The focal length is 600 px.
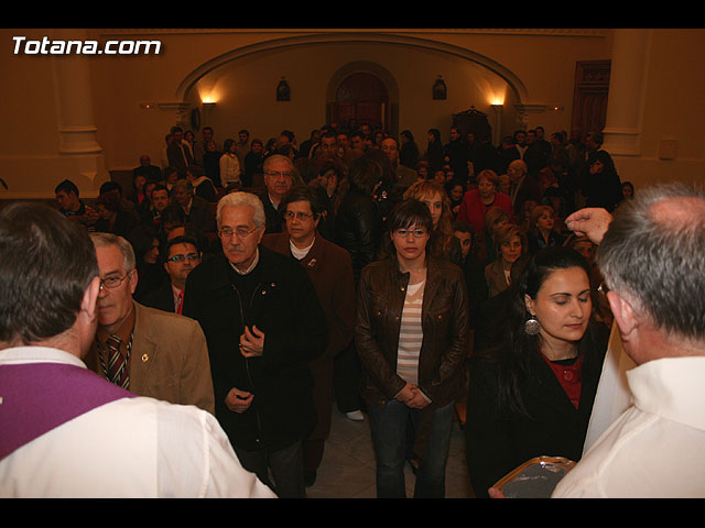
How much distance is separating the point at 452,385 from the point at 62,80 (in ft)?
29.0

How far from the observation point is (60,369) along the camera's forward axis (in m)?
1.06

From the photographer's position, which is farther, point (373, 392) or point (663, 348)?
point (373, 392)

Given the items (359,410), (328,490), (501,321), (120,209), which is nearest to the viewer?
(501,321)

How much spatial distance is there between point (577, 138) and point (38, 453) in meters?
12.2

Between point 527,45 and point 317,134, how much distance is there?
5.83m

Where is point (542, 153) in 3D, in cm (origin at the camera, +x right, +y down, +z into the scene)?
(344, -200, 1091)

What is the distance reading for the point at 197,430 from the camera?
1086 millimetres

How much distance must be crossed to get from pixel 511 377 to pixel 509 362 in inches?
2.3

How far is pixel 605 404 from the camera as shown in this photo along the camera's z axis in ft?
5.61

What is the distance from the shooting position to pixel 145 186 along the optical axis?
622cm

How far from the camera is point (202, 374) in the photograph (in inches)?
86.4

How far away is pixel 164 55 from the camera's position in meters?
12.7

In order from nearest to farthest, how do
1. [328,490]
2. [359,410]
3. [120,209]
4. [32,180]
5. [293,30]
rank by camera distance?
[328,490] → [359,410] → [120,209] → [32,180] → [293,30]

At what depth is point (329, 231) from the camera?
183 inches

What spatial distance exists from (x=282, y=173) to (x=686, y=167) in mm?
8031

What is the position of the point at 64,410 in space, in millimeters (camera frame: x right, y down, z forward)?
(-481, 245, 1007)

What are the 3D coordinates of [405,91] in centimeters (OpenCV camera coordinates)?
(144, -463, 1620)

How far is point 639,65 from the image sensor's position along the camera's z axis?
9.52 metres

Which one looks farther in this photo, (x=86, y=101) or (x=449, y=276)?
(x=86, y=101)

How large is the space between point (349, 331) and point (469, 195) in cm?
247

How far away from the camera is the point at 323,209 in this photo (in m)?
3.49

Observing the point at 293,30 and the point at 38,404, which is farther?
the point at 293,30
